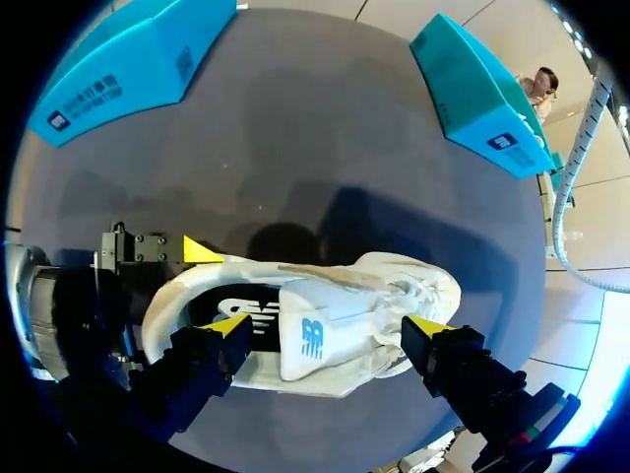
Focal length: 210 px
Query: How far off is the dark insole at 235,307 from whoever took this picture in centimeters? No need to be exact.
Result: 15
Query: What is the distance between the dark insole at 235,307 and the white tongue at 310,335, measured point to point in centimeters? No need to be exact.
Result: 8
Query: Which one's further back, the surface at 391,125 or the white tongue at 310,335?
Result: surface at 391,125
Query: I'm checking: the surface at 168,170 further than 30cm from the camera? (Y/N)
Result: N
